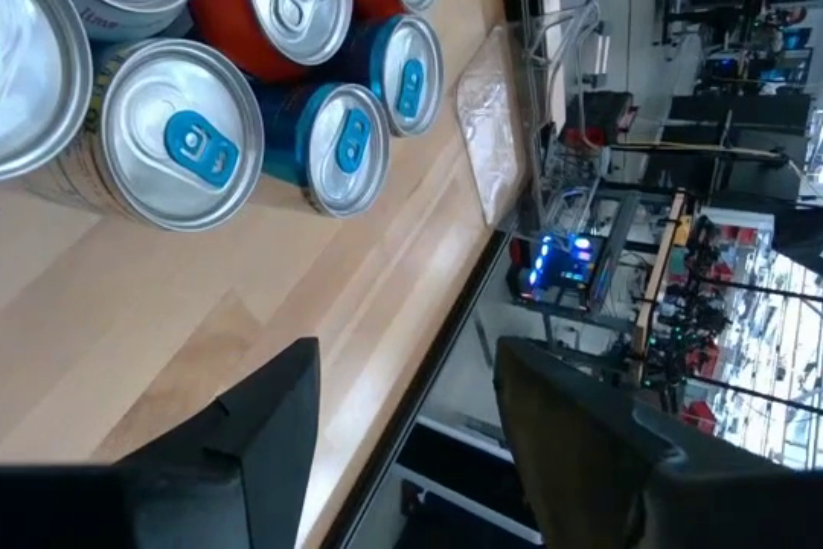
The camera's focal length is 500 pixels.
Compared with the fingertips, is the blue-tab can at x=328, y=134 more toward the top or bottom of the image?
top

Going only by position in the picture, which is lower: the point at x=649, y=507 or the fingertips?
the point at x=649, y=507

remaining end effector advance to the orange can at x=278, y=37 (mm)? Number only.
94

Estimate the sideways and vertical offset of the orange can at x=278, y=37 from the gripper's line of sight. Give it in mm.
left 40; up 73

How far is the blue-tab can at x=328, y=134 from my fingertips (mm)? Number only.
111

